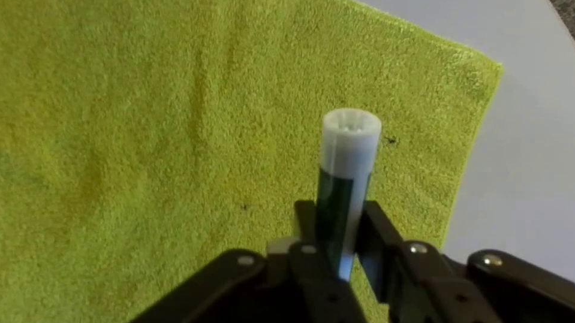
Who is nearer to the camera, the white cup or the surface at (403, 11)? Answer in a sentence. This image doesn't seem to have a white cup in it.
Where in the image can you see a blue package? I'd need a view that shows the blue package, and this one doesn't.
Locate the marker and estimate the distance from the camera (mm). (351, 147), 142 millimeters
